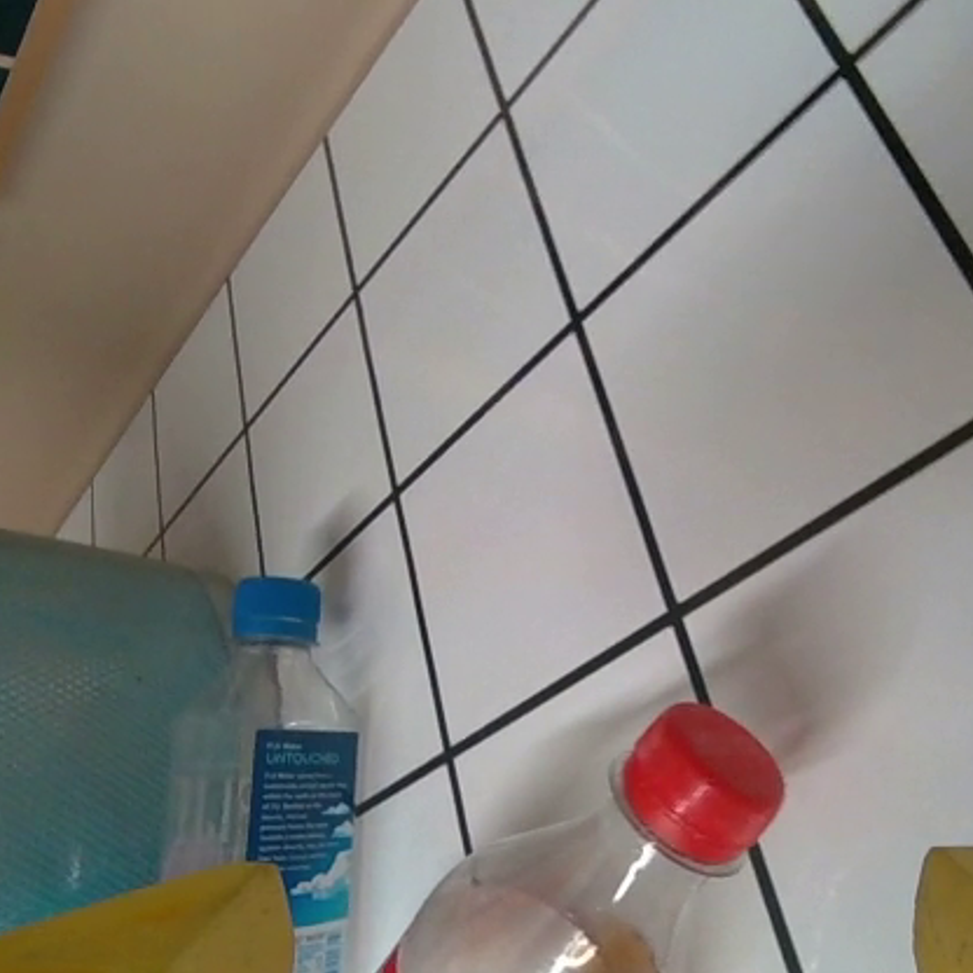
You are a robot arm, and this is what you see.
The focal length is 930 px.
Operator: Which would a lidar pulse from the camera bounce back from later: the blue-capped bottle located at (277, 763) or the red-capped bottle located at (557, 950)?
Robot: The blue-capped bottle
Operator: Which direction should the red-capped bottle located at (557, 950) be nudged, right or left, to bring it sideways toward the blue-capped bottle located at (277, 763) in the picture?
Robot: Left
Operator: Moving leftward in the image from the red-capped bottle located at (557, 950), is the gripper heading away from or toward the blue-capped bottle located at (277, 763)?
Robot: Toward
Operator: If a torch held at the camera lights two identical objects, which ends up lit more strongly, the red-capped bottle located at (557, 950) or the blue-capped bottle located at (277, 763)?
Robot: The red-capped bottle
